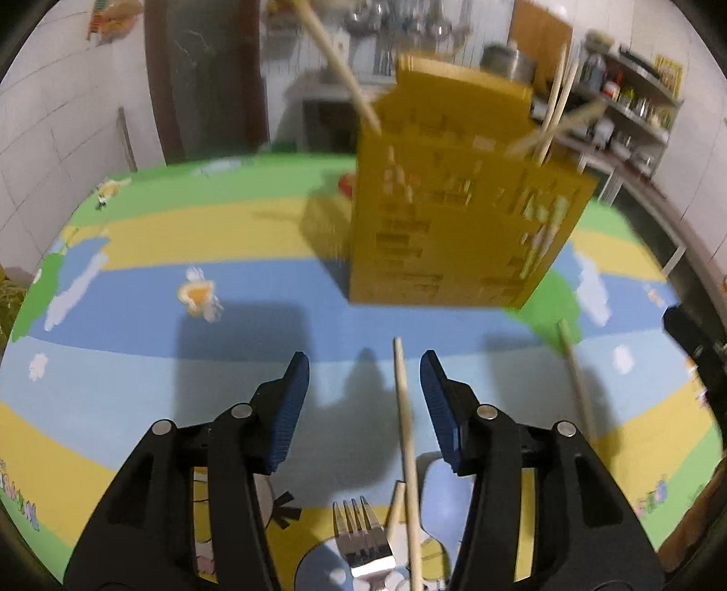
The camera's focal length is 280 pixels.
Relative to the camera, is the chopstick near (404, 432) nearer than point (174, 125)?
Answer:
Yep.
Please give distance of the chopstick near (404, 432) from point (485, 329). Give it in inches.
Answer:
4.1 in.
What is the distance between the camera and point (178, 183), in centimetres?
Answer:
30.8 cm.
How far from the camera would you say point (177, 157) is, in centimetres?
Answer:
122.9 cm.
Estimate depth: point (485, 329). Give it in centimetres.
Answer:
20.4 cm.
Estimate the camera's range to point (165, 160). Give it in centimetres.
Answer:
121.1 cm.
